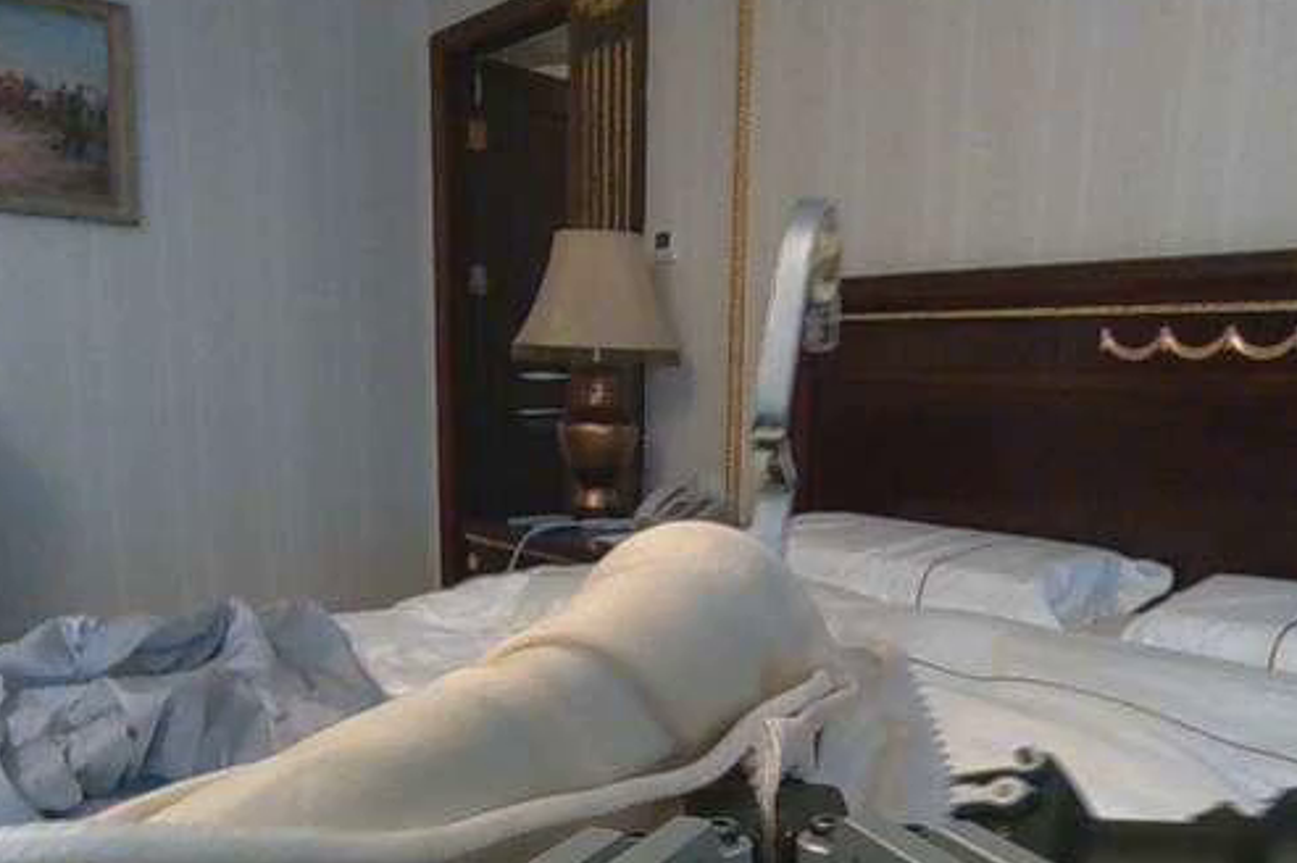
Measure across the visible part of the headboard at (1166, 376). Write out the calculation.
Real size ≈ 52.5 cm
Endpoints: (1166, 259), (1166, 561)
Apparent size = 561 - 259 = 302 px
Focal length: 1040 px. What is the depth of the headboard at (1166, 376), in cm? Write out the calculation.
Distance from the camera = focal length × real size / apparent size = 1040 × 52.5 / 302 = 180.8 cm
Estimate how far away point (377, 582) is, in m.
3.711
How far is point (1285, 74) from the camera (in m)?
1.659
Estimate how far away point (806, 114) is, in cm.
237.5
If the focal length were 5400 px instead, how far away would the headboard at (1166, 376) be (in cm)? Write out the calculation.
Distance from the camera = focal length × real size / apparent size = 5400 × 52.5 / 302 = 938.7 cm
